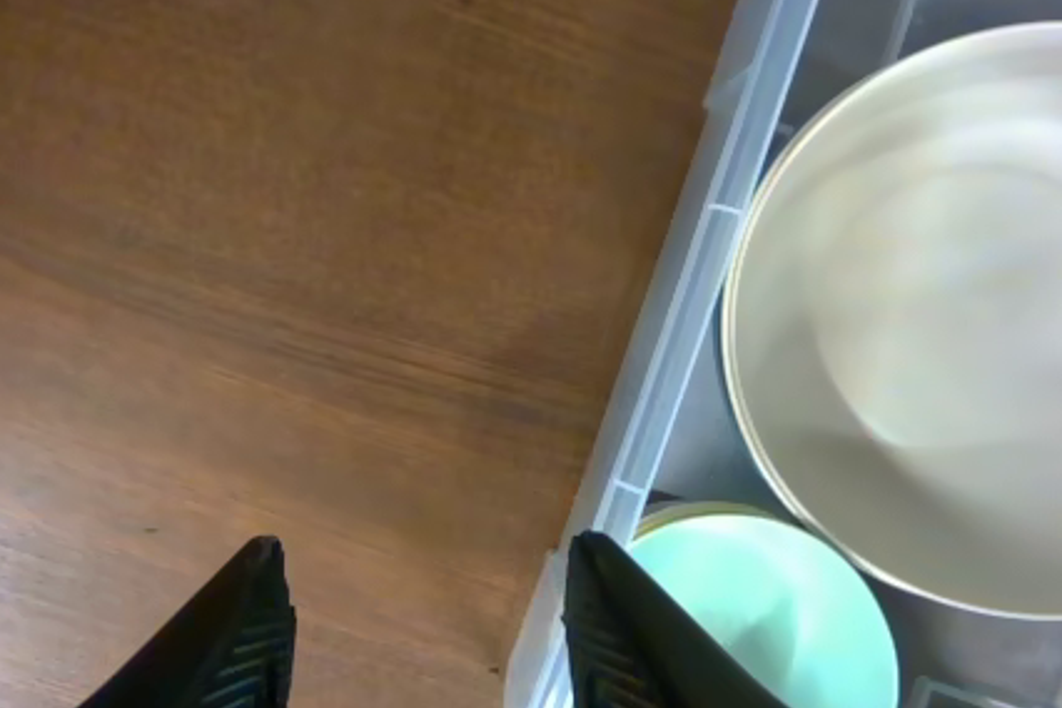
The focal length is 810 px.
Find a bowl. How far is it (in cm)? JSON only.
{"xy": [978, 297], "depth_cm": 32.7}
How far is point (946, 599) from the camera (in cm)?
27.9
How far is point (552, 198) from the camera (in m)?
0.357
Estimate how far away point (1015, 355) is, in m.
0.326
